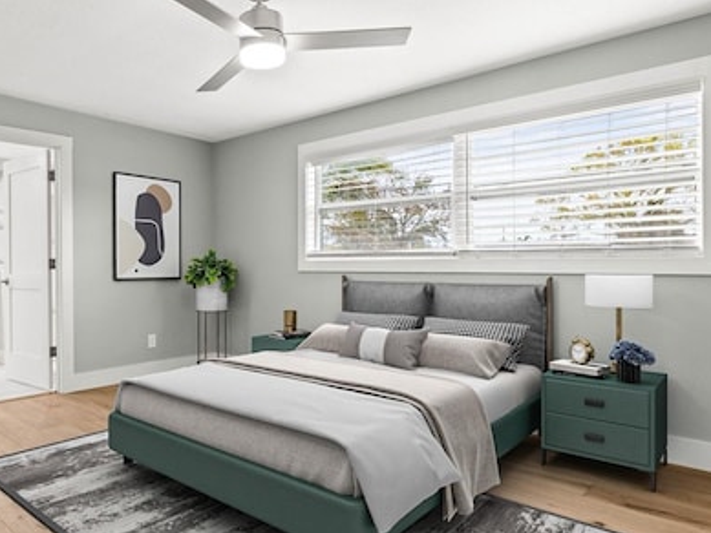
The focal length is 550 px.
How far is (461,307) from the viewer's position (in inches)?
163

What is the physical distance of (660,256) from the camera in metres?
3.58

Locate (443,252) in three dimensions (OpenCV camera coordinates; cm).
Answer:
(66, -10, 447)

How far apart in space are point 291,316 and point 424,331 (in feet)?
5.22

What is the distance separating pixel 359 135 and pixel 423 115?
61 centimetres

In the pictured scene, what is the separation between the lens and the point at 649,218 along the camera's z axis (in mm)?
3664

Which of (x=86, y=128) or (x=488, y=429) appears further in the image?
(x=86, y=128)

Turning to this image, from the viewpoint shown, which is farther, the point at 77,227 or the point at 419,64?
the point at 77,227

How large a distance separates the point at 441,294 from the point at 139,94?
9.44ft

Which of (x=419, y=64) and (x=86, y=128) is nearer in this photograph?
(x=419, y=64)

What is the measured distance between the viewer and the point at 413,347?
143 inches

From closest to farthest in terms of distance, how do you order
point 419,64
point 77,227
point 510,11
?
point 510,11 < point 419,64 < point 77,227

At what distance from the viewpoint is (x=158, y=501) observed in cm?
261

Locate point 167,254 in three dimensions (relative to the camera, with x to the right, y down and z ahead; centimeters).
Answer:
(-199, -12, 554)

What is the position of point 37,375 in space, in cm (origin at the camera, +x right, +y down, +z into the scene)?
(-303, 104, 480)

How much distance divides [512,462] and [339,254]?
2311mm

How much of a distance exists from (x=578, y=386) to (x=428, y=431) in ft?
4.06

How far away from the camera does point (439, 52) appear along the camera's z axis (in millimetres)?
3768

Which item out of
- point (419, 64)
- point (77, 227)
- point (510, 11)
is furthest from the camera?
point (77, 227)

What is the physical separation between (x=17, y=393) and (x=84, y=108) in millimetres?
2666

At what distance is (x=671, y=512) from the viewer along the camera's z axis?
2893 millimetres

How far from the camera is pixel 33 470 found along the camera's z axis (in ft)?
9.44

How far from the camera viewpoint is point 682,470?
11.4 feet
